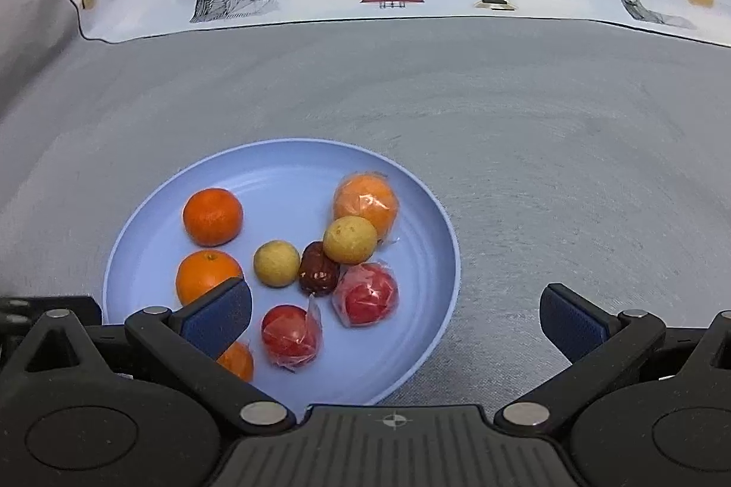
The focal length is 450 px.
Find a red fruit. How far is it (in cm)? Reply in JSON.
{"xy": [368, 295], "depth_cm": 21.2}
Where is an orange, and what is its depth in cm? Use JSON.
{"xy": [212, 214], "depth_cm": 24.7}
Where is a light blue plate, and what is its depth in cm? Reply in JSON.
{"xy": [285, 182], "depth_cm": 29.5}
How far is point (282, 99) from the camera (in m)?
0.38
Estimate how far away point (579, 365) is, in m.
0.07
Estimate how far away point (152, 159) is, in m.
0.32
